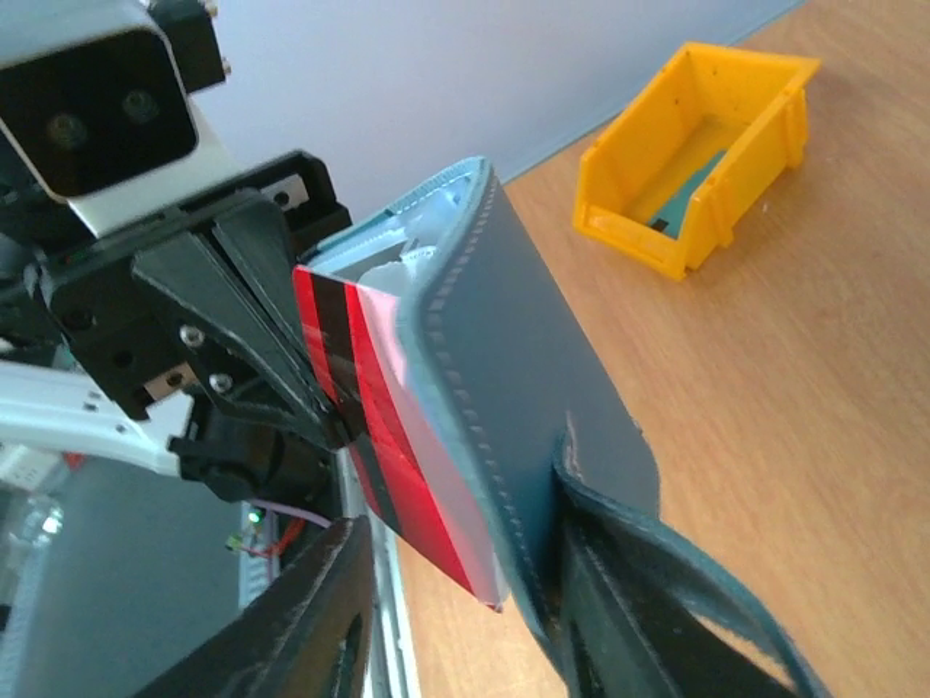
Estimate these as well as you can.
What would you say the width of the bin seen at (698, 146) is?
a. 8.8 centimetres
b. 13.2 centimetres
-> b.
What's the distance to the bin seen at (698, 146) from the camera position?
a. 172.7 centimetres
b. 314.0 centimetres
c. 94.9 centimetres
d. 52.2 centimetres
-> d.
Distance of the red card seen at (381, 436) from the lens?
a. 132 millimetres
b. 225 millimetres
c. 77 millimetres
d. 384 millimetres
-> a.
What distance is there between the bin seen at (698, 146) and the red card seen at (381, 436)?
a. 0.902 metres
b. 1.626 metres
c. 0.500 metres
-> c.
